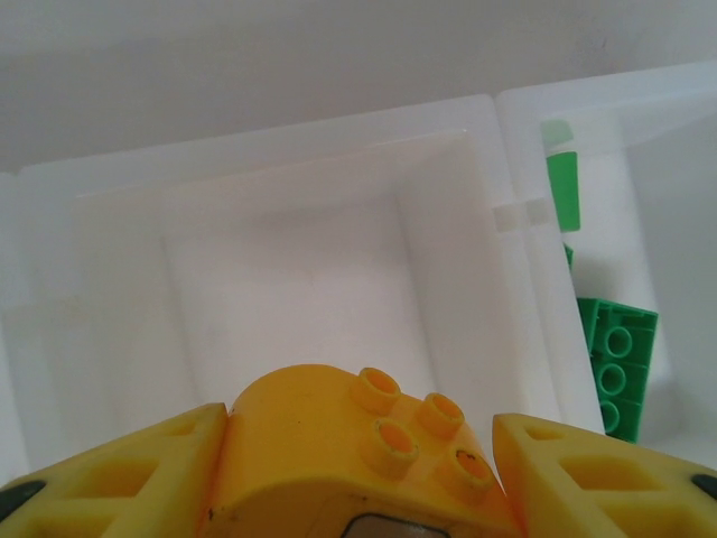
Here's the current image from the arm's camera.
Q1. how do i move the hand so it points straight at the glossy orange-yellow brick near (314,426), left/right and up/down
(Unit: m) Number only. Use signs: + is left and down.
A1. (0.009, -0.017)

